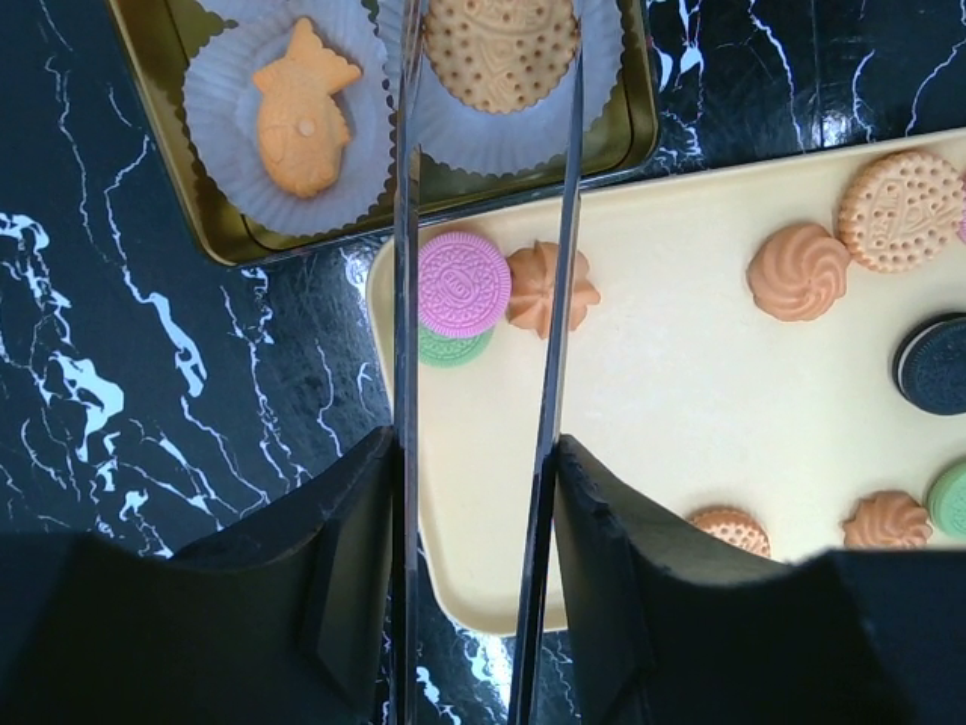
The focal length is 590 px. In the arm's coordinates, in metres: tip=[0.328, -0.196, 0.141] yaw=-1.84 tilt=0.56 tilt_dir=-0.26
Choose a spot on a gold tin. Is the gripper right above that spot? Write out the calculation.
Gold tin: pixel (162, 30)
Where the gripper would land: (481, 336)
Error right in the picture ≈ -0.120 m
Error up in the picture ≈ 0.116 m
Picture right, in the arm's axes = (cos(yaw), sin(yaw)) = (cos(-1.84), sin(-1.84)) = (-0.266, -0.964)
Picture up, in the arm's axes = (-sin(yaw), cos(yaw)) = (0.964, -0.266)
Move = error right × picture right + error up × picture up = -0.120 × (-0.266, -0.964) + 0.116 × (0.964, -0.266) = (0.144, 0.085) m
Target = tip + move = (0.328, -0.196) + (0.144, 0.085) = (0.472, -0.111) m
Distance to move = √(0.144² + 0.085²) = 0.167 m
Lined up (within 0.02 m)? 0.167 ≥ 0.02, so no
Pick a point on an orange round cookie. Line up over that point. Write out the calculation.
Orange round cookie: pixel (900, 212)
Where the gripper would land: (481, 336)
Error right in the picture ≈ 0.172 m
Error up in the picture ≈ 0.055 m
Picture right, in the arm's axes = (cos(yaw), sin(yaw)) = (cos(-1.84), sin(-1.84)) = (-0.266, -0.964)
Picture up, in the arm's axes = (-sin(yaw), cos(yaw)) = (0.964, -0.266)
Move = error right × picture right + error up × picture up = 0.172 × (-0.266, -0.964) + 0.055 × (0.964, -0.266) = (0.007, -0.180) m
Target = tip + move = (0.328, -0.196) + (0.007, -0.180) = (0.335, -0.376) m
Distance to move = √(0.007² + (-0.180)²) = 0.180 m
Lined up before the move (within 0.02 m)? 0.180 ≥ 0.02, so no
